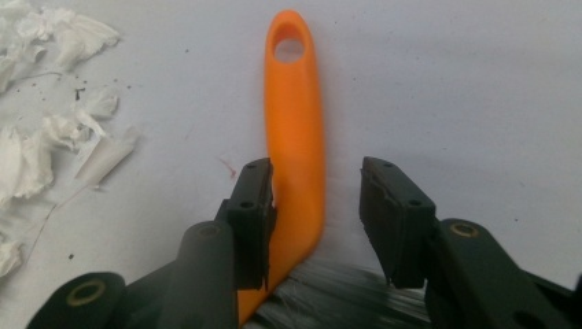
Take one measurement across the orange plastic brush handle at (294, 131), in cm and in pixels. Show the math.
Real span ≈ 10.4 cm
Edges: (278, 282), (306, 25)
Span in the image = √((306 - 278)² + (282 - 25)²) = 259 px
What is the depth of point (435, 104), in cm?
13.3
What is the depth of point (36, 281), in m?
0.124
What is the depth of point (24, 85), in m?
0.167
